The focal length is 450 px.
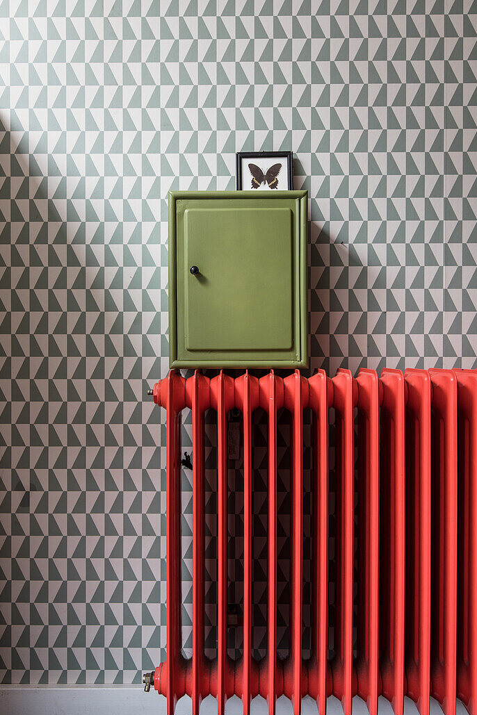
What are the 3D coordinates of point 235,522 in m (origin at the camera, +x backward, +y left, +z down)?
(-1.08, 0.01, 0.40)

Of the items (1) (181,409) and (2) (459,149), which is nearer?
(1) (181,409)

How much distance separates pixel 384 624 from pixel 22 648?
0.87m

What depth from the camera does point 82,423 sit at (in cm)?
110

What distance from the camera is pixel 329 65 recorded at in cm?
110

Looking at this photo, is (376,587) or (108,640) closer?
(376,587)

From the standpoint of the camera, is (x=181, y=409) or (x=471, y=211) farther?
(x=471, y=211)

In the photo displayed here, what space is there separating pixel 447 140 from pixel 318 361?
0.62m

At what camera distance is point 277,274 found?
0.91 metres

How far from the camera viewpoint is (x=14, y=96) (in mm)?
1107

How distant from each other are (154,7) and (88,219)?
533 millimetres

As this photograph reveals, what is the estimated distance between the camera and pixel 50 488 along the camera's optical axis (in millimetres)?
1097

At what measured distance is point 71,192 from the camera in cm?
110

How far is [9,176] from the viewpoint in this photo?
43.7 inches

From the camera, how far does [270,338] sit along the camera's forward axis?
909 millimetres

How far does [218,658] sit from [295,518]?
1.04 ft

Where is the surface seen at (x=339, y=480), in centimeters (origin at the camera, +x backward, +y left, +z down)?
(-97, -22, 27)

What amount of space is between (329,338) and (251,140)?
20.3 inches

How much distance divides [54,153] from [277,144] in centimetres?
55

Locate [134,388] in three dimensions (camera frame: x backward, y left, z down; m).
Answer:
(-1.10, 0.26, 0.08)

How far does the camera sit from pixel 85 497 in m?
1.09
